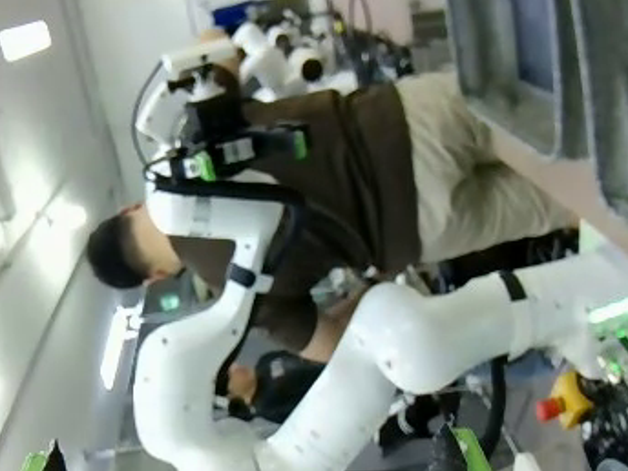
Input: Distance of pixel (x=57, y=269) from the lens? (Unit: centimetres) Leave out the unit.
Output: 380
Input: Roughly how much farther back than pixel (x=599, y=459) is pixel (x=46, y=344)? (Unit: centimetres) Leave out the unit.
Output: 235
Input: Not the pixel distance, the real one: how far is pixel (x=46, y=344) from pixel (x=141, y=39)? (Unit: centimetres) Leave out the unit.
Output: 339
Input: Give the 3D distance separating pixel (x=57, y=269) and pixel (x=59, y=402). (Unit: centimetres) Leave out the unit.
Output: 87
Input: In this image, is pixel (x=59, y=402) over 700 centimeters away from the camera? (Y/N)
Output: N.
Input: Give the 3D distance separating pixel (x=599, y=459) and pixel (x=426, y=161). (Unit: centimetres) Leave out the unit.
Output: 76
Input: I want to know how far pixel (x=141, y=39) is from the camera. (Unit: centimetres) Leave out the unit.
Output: 577
